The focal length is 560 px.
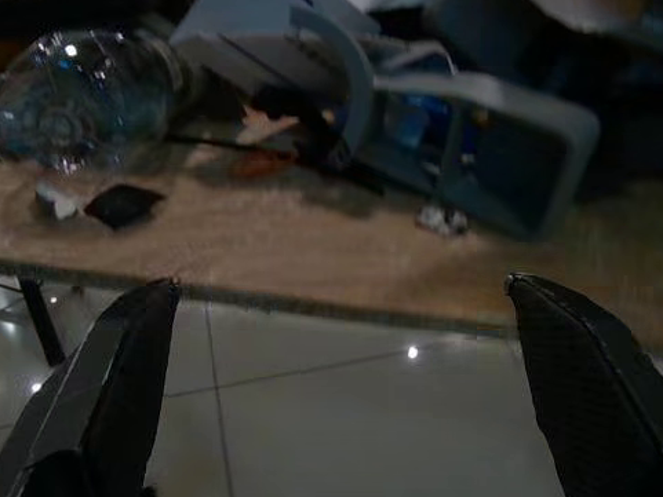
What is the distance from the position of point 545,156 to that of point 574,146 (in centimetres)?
1.1

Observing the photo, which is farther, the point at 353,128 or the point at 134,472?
the point at 353,128

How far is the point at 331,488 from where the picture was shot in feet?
2.882

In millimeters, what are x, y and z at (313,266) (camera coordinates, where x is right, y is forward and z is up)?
(-6, 189, -6)

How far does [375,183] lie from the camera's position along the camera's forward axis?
8.84 inches

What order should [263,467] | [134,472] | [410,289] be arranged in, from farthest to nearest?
[263,467], [410,289], [134,472]

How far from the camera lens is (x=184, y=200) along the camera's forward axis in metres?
0.218

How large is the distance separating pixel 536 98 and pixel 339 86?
0.077 meters

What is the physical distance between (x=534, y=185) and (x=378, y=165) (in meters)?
0.058

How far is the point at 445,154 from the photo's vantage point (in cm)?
20.9

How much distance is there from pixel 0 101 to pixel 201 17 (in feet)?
0.277

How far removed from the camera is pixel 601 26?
0.621 feet

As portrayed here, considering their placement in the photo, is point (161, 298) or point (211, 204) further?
point (211, 204)

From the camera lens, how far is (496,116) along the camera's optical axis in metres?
0.193

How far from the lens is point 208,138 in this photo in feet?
0.824

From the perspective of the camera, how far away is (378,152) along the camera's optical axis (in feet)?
0.724

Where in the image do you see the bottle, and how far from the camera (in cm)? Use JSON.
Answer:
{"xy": [87, 97], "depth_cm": 20.9}

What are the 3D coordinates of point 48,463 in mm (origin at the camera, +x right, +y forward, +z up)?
(-33, 65, -25)
